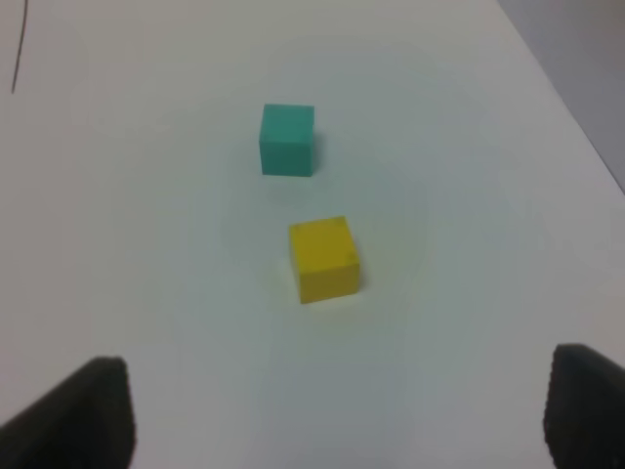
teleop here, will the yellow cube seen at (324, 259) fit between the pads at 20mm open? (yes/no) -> no
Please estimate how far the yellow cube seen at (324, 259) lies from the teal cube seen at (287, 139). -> 122mm
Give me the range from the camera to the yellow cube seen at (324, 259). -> Roughly 396mm from the viewpoint.
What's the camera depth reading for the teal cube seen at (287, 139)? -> It's 471mm away.
